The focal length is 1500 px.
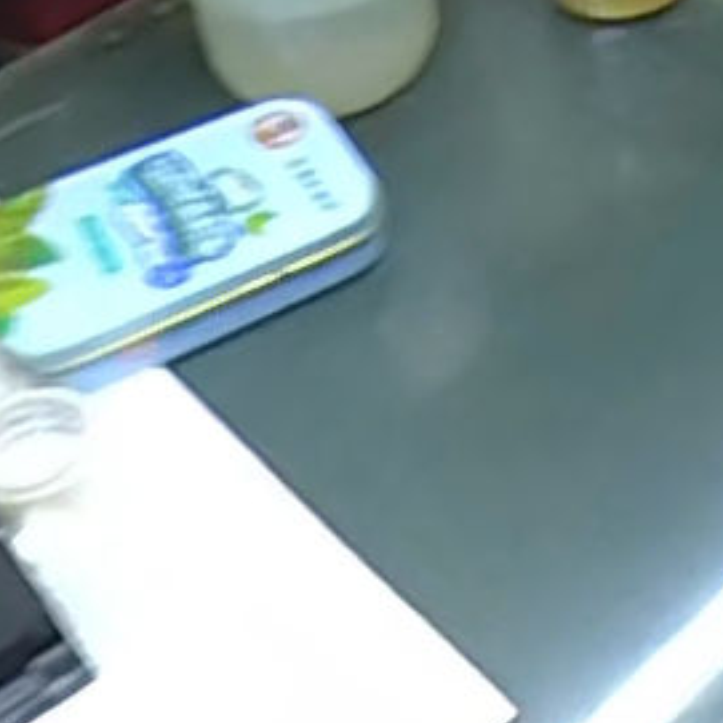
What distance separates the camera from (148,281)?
411 millimetres

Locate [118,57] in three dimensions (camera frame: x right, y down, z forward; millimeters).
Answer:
(-83, -104, 522)

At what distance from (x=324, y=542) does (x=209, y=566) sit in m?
0.029

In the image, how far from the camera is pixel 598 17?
487mm

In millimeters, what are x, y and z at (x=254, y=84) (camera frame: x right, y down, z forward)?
(-33, -87, 474)

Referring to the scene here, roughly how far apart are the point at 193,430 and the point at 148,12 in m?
0.198

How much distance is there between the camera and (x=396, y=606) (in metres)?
0.354

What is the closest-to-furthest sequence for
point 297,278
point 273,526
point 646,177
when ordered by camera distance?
point 273,526
point 297,278
point 646,177

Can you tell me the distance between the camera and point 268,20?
453 mm

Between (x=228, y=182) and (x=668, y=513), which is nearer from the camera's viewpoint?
(x=228, y=182)

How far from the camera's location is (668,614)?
0.537m

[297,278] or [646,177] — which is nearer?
[297,278]

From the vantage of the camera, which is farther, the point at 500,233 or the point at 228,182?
the point at 500,233

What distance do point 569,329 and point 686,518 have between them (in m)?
0.080

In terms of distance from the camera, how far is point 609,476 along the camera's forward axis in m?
0.539

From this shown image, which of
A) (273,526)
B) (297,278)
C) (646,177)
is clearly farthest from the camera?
(646,177)

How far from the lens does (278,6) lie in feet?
1.473

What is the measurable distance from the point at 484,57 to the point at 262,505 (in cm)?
22.2

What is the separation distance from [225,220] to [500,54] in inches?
6.10

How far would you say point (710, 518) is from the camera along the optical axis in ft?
1.725

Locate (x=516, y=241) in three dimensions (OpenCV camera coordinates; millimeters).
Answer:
(55, -43, 531)

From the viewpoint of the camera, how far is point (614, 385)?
0.528 m

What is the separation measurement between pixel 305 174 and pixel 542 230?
0.124 metres
